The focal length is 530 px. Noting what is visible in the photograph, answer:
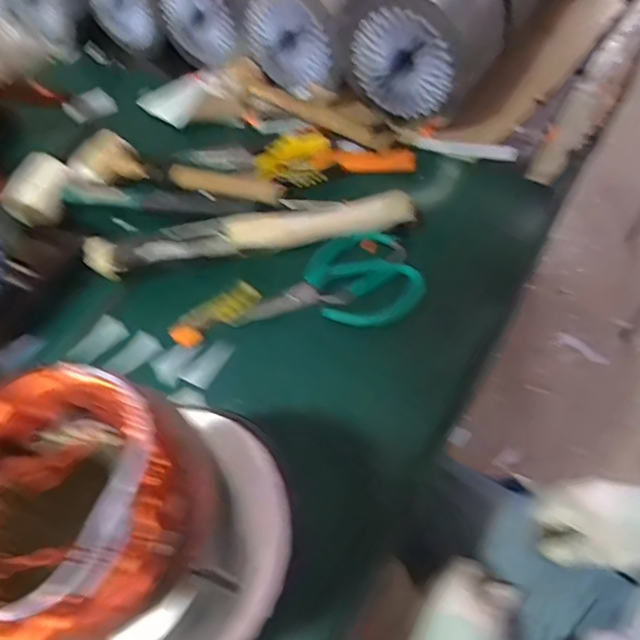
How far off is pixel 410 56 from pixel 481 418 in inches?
33.97

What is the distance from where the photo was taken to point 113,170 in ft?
2.077

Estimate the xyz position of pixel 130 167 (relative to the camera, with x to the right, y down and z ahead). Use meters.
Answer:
(-0.228, -0.183, 0.636)

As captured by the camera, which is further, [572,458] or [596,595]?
[572,458]

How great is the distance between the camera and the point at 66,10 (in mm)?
839

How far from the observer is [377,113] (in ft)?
2.224

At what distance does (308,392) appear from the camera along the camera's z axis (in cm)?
46.8

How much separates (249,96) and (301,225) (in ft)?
0.873

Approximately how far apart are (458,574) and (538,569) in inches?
3.66

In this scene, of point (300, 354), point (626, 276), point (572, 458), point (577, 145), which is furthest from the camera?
point (626, 276)

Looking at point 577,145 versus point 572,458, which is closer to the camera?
point 577,145

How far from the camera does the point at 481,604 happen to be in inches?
18.88

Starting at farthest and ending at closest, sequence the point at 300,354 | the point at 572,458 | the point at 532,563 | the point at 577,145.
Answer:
the point at 572,458
the point at 577,145
the point at 532,563
the point at 300,354

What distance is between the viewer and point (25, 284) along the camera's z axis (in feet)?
1.743

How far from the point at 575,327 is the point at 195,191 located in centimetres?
109.1

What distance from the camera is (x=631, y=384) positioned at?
123.6cm

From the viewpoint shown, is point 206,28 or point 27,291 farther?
point 206,28

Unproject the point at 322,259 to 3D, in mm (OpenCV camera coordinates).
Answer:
(3, -61, 532)

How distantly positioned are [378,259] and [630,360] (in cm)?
100.7

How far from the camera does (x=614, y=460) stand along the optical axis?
1.147 metres

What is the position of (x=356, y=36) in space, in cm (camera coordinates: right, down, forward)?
(4.2, -32.6, 60.7)

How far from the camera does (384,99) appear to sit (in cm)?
65.6

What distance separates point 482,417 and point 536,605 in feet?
2.396
